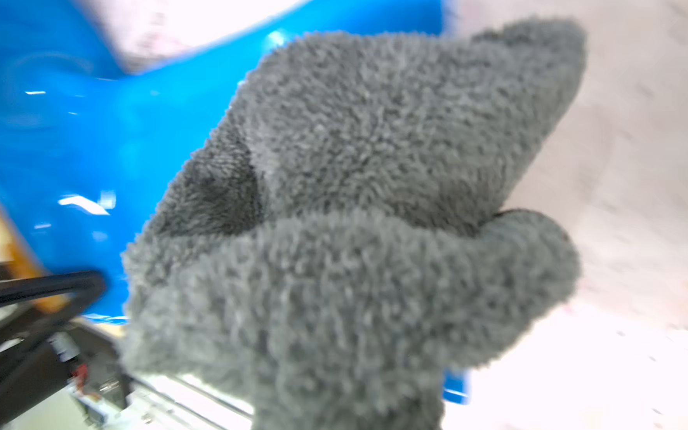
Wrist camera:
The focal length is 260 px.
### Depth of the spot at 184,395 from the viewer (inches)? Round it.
10

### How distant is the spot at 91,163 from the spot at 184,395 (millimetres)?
207

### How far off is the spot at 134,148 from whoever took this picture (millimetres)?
184

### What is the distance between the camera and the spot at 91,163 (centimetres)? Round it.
18

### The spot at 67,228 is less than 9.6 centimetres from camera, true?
no

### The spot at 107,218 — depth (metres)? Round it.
0.19

